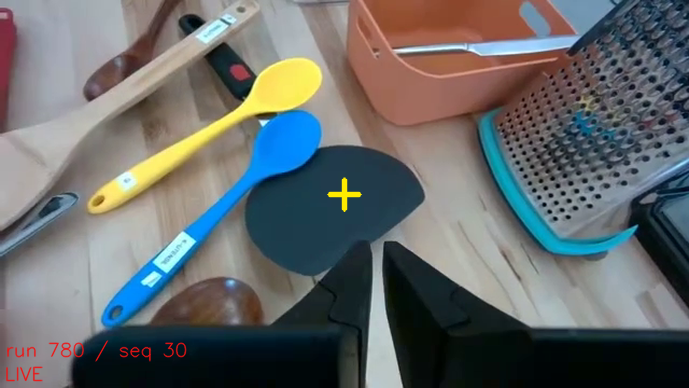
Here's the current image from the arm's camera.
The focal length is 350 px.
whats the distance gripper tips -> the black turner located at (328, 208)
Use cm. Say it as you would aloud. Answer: fourteen centimetres
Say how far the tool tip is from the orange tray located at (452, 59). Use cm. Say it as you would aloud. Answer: thirty-two centimetres
